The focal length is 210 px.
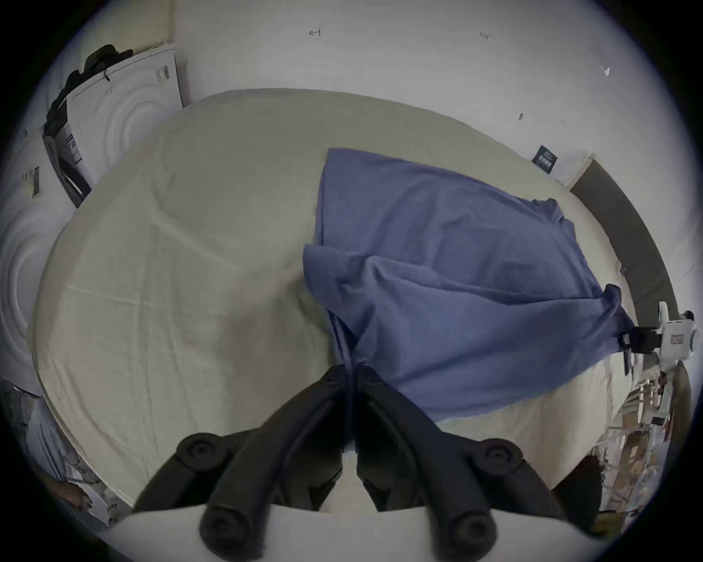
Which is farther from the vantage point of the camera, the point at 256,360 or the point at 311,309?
the point at 311,309

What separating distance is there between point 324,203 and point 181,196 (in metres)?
0.206

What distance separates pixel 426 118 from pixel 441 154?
34.8 cm

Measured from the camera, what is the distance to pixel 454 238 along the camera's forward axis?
0.755 ft

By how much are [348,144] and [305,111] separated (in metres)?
0.233

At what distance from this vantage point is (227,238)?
7.36 inches

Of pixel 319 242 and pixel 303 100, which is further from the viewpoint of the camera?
pixel 303 100

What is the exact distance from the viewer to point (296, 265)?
0.185 metres

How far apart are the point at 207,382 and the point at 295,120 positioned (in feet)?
1.618

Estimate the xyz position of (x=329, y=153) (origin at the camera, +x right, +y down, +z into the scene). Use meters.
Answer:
(-0.035, -0.201, 0.284)

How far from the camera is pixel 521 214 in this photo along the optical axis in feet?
0.990

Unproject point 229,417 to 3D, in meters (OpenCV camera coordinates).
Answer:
(-0.094, 0.104, 0.118)

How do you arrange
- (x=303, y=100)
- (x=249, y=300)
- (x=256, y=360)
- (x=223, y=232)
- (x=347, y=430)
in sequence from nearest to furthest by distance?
(x=347, y=430)
(x=256, y=360)
(x=249, y=300)
(x=223, y=232)
(x=303, y=100)

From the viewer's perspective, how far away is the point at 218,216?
0.198 m

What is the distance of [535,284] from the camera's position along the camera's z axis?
0.223 m

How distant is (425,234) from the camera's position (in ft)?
0.734

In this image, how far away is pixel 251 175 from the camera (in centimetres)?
23.8

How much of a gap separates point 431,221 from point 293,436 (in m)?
0.249

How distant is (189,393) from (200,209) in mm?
203

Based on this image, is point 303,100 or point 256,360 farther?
point 303,100

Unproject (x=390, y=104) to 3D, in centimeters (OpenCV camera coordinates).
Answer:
(14.5, -67.2, 58.8)

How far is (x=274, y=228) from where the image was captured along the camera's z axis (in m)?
0.201

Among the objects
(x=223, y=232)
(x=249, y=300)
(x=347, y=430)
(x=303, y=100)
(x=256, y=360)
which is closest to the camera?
(x=347, y=430)
